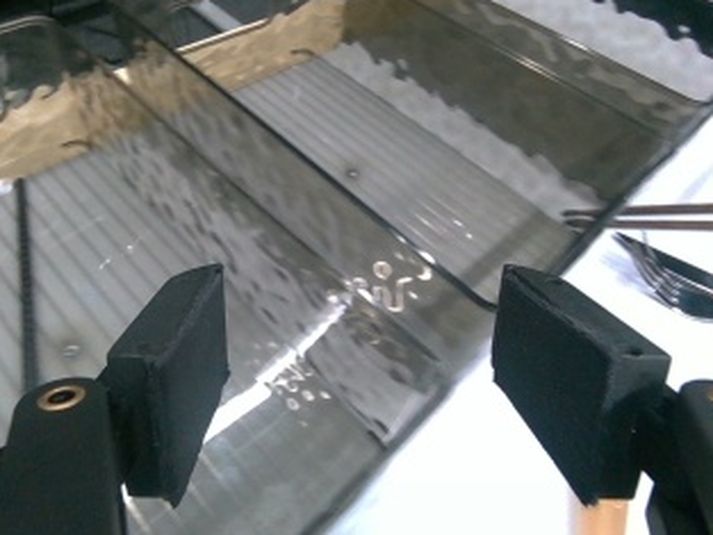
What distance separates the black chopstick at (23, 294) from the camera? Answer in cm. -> about 22.0 centimetres
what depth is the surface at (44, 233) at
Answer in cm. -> about 24.2 centimetres
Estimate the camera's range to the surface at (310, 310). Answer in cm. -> about 19.5 centimetres
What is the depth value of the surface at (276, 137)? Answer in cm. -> about 20.4 centimetres
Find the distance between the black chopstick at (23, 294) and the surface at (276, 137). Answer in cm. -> about 14.2 centimetres
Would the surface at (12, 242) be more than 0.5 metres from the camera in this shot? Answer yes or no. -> no
